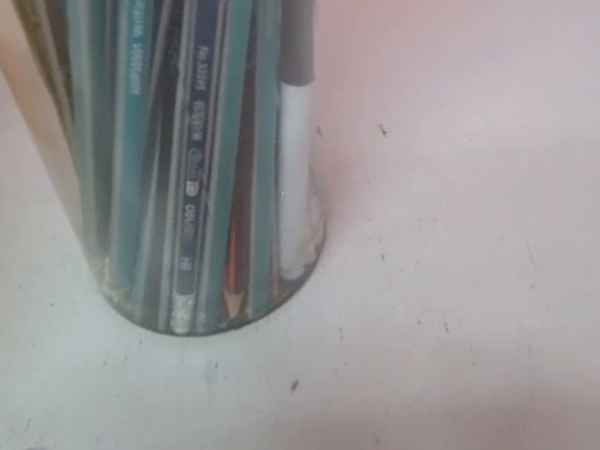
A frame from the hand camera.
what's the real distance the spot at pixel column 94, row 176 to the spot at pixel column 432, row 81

169 mm

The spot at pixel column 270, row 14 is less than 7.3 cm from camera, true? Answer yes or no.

No

